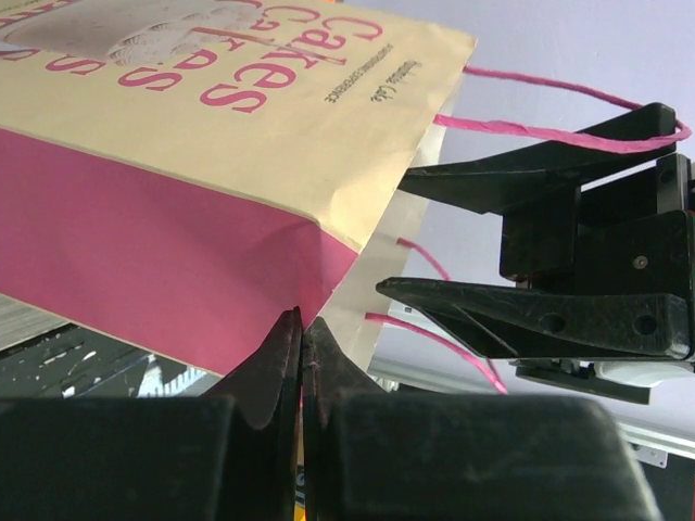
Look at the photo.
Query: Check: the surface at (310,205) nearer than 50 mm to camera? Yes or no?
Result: no
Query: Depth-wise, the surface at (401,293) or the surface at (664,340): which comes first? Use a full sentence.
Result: Of the surface at (401,293) and the surface at (664,340), the shallower in depth is the surface at (664,340).
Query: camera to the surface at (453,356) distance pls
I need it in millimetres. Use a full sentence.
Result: The surface at (453,356) appears at a camera distance of 877 mm.
